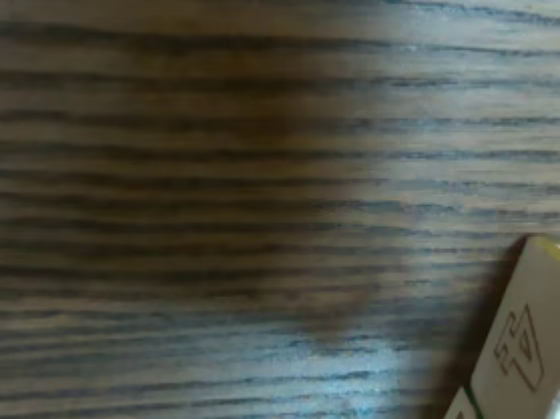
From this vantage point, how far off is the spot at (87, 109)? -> 10.2 cm
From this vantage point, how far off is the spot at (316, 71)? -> 10.0 cm
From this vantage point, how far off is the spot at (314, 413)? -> 11.6 cm
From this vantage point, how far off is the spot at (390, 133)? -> 10.2 cm
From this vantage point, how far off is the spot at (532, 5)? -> 9.5 cm
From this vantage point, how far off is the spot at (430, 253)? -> 10.7 cm
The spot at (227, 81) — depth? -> 10.1 cm
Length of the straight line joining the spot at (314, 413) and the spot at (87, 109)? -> 6.3 cm
